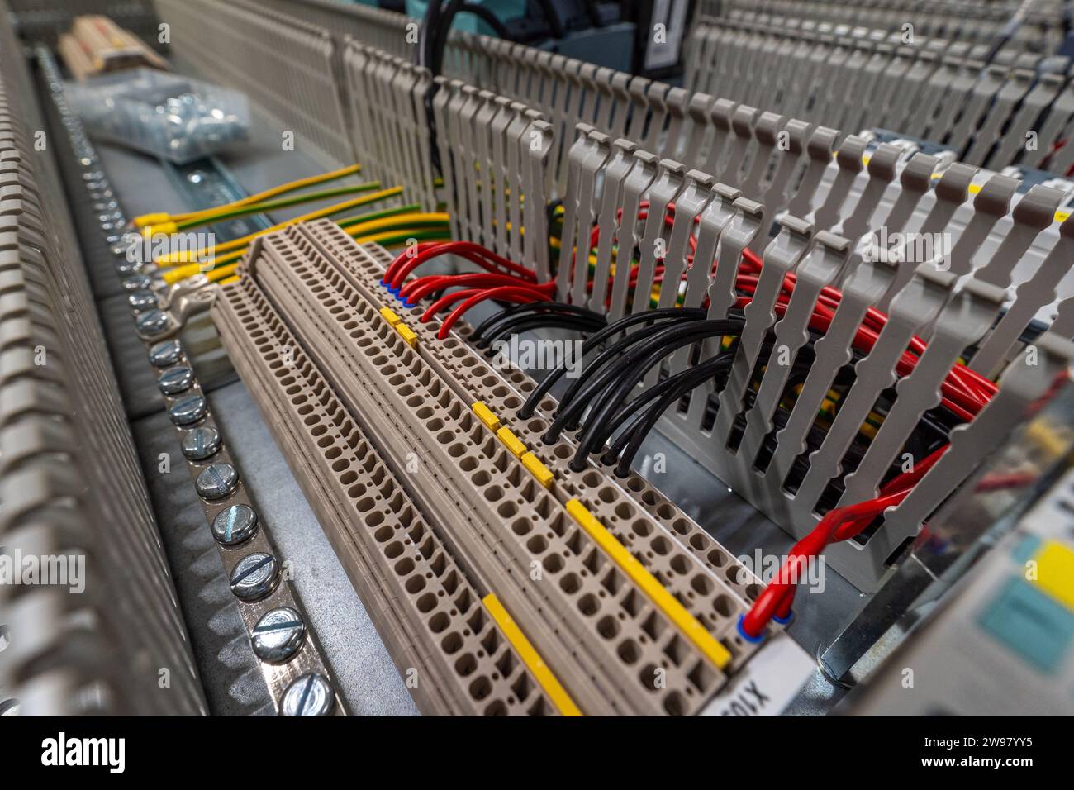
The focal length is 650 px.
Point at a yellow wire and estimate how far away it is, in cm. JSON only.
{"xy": [349, 231], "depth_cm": 30.1}
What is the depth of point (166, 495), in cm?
20.9
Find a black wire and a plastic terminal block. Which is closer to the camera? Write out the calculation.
Black wire: pixel (601, 340), depth ~ 19.1 cm
Plastic terminal block: pixel (495, 489), depth ~ 16.2 cm
Depths: 16.2 < 19.1
Closer to the camera: plastic terminal block
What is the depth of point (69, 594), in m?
0.101
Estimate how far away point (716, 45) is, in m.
0.444
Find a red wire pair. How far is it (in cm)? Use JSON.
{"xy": [820, 540], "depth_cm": 14.1}
